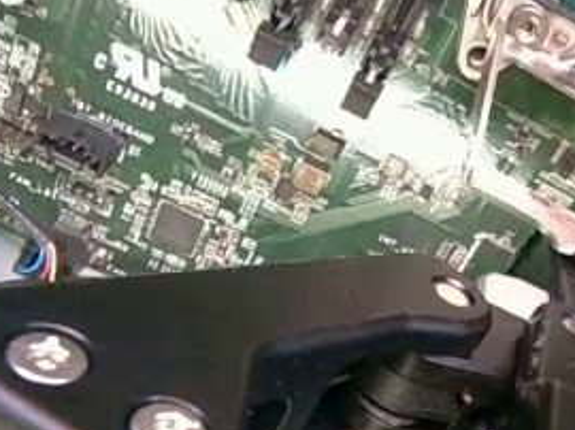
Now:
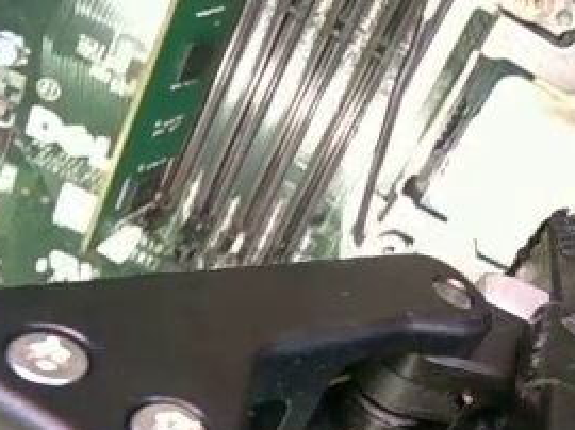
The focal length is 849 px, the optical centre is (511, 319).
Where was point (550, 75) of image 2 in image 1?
out of view
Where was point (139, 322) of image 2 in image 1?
on the gripper
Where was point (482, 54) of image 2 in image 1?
out of view
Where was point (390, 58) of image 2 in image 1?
out of view
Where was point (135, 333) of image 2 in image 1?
on the gripper
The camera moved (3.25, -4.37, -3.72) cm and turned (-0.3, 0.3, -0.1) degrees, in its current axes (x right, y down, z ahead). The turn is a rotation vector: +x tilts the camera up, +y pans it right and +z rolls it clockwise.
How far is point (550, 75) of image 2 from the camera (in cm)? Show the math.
Same point in image 1: out of view, so can't triangulate
Depth ≈ 18.7 cm
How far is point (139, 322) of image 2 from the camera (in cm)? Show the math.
Same point in image 1: it moves with the camera, so can't triangulate
Depth ≈ 7.9 cm
